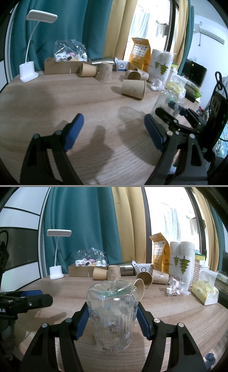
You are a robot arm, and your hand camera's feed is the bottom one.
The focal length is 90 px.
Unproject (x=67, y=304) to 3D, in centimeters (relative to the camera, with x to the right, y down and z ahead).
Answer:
(-14.3, 7.4, 24.0)

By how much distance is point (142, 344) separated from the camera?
0.116 m

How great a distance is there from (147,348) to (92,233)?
26.69 inches

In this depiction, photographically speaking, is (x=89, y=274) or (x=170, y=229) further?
(x=170, y=229)

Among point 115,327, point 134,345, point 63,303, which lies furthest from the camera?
point 63,303

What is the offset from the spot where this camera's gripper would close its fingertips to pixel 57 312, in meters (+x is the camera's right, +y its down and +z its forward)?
(-0.153, 0.053, 0.064)

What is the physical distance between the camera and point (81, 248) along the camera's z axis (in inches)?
22.64

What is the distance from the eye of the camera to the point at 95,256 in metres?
0.562

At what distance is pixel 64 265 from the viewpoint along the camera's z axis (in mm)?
589

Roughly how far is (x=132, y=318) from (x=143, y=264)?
505 mm

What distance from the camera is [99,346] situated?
0.118 meters

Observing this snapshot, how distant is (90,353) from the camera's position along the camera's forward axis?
4.04 inches

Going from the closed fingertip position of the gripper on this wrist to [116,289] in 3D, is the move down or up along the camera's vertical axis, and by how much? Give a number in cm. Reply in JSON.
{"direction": "up", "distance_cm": 2.6}

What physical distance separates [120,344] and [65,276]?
584mm

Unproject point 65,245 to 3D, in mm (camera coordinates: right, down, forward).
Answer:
(-362, -270, 570)

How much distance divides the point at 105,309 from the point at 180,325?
78 mm

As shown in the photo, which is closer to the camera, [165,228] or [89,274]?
[89,274]

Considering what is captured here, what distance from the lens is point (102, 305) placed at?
0.082 metres

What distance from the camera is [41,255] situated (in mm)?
529

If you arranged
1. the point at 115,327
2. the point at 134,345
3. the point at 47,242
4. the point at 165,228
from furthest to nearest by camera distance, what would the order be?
the point at 165,228, the point at 47,242, the point at 134,345, the point at 115,327

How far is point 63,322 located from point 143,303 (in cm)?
23.0

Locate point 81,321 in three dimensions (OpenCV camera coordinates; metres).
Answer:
(-0.031, 0.041, 0.077)

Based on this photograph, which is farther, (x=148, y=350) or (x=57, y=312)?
(x=57, y=312)

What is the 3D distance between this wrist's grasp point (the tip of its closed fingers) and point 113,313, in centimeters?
4.8

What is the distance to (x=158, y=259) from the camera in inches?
17.12

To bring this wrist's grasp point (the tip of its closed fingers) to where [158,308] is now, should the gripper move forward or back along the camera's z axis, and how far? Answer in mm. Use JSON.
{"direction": "forward", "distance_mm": 86}

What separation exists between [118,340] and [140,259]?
21.41 inches
